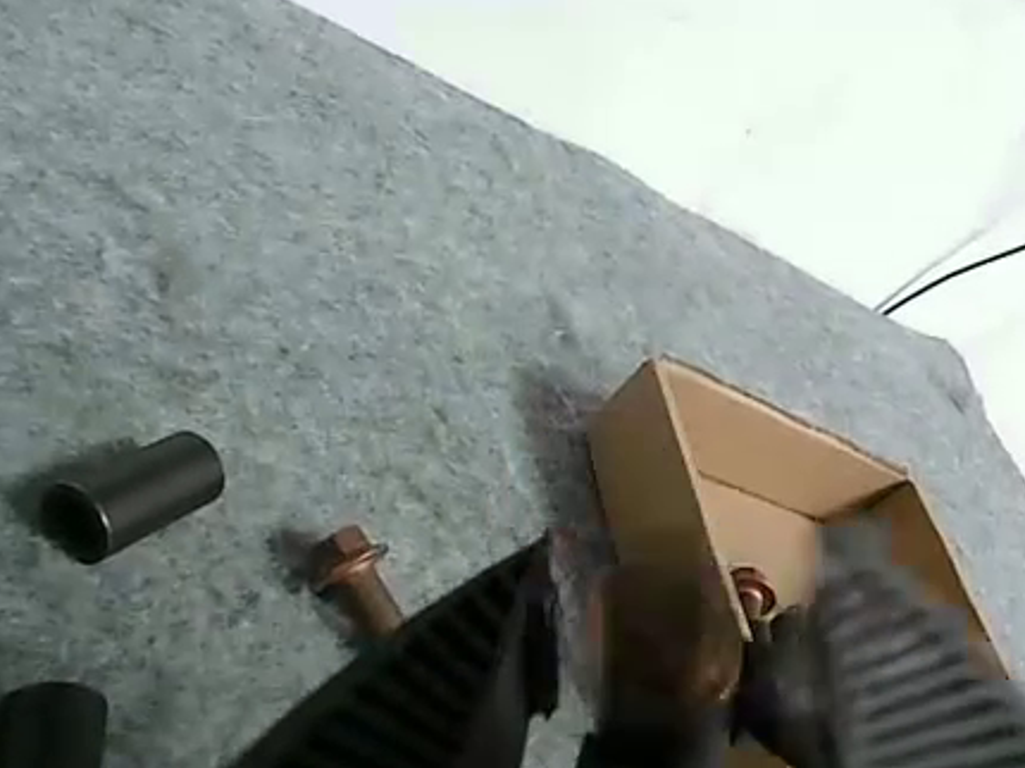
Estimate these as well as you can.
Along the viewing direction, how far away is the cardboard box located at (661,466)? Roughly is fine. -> 34 centimetres
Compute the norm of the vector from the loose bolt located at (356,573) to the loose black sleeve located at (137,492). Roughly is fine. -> 5 centimetres
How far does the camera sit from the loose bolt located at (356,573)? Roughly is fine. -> 25 centimetres
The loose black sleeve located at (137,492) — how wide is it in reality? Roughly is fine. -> 2 centimetres
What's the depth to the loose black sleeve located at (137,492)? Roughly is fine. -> 22 centimetres
